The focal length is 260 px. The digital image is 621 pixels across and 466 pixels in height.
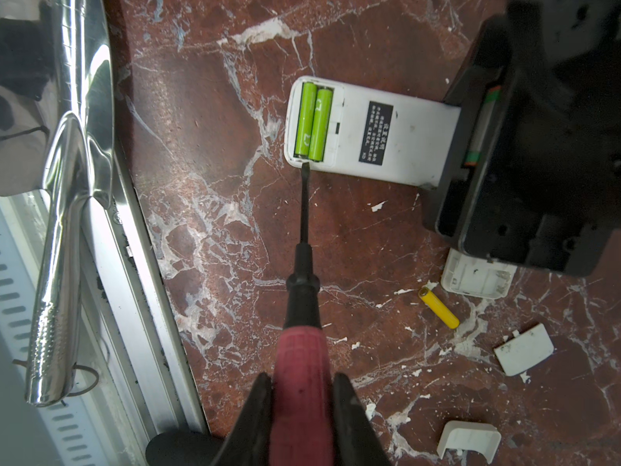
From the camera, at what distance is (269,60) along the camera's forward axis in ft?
0.595

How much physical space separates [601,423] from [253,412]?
0.417 meters

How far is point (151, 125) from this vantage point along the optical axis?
0.182 metres

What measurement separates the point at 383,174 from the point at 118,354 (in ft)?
0.847

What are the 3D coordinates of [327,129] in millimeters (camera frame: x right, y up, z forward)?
(11, 65, 179)

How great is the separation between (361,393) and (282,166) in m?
0.209

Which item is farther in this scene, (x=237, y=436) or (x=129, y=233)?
(x=129, y=233)

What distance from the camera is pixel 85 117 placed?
0.168 metres

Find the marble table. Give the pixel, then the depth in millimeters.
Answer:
(218, 242), 205 millimeters

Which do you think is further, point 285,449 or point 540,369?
point 540,369

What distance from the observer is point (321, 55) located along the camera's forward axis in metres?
0.184

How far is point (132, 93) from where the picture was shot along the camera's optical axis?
0.176m

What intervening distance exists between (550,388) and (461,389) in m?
0.095

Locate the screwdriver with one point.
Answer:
(300, 298)

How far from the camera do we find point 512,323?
252 millimetres

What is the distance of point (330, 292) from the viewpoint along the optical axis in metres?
0.225

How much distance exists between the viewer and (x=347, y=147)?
182 mm

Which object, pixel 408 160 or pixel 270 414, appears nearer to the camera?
pixel 270 414

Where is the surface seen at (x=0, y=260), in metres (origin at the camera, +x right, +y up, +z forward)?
(-0.235, -0.019, 0.187)
